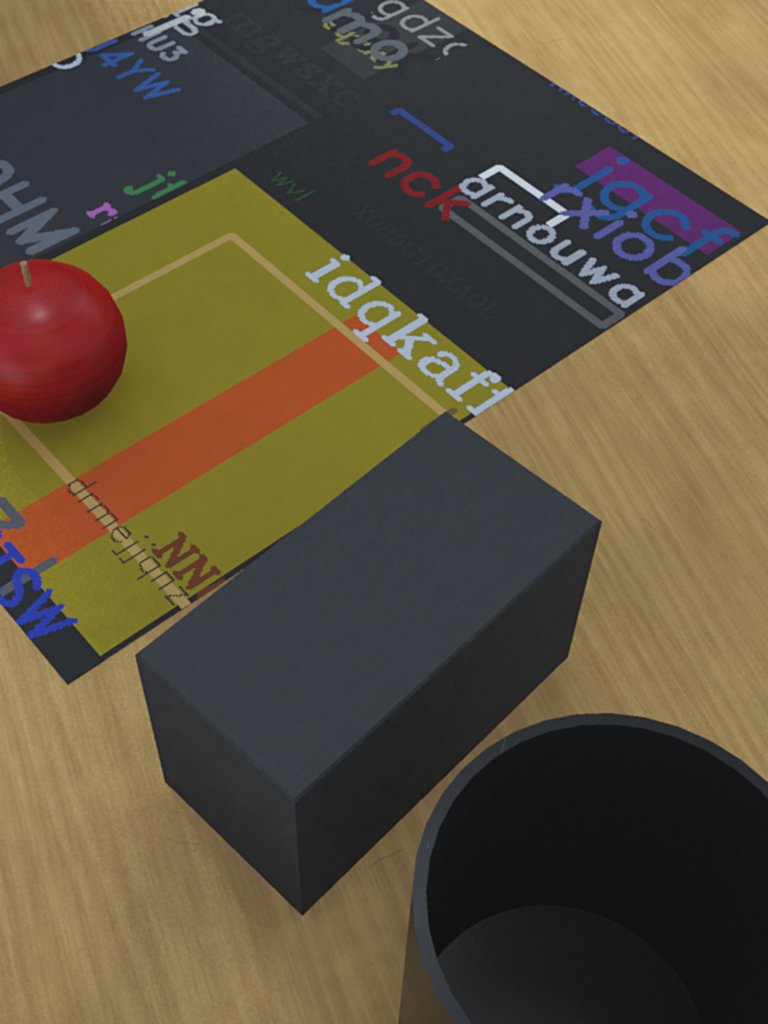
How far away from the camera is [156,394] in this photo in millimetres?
524

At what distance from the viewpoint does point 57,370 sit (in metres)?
0.47

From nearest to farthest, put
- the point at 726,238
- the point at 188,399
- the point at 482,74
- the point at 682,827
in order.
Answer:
the point at 682,827, the point at 188,399, the point at 726,238, the point at 482,74

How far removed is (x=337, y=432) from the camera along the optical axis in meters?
0.51

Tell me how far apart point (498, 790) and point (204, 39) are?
0.49m

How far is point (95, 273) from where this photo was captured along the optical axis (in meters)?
0.57

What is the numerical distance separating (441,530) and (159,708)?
0.315 feet

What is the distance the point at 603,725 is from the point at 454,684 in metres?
0.07

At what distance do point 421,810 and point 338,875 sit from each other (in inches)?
1.39

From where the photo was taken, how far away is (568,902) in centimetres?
39.2

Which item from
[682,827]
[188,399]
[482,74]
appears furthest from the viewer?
[482,74]

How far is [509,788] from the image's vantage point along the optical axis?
32.3 cm

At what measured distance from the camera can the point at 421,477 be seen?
15.76 inches

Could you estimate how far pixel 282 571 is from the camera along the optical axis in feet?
1.24

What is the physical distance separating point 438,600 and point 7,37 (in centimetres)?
45.5

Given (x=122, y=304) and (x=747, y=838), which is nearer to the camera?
(x=747, y=838)

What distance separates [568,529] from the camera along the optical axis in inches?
15.33

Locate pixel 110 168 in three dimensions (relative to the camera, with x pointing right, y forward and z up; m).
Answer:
(-0.127, 0.611, 0.159)

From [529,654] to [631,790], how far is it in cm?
9.0

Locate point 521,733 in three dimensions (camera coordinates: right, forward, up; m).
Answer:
(0.032, 0.306, -0.051)

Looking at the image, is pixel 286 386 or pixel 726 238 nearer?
pixel 286 386

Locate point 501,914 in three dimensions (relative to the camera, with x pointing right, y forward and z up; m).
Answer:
(0.035, 0.393, -0.120)

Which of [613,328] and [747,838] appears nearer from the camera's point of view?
[747,838]
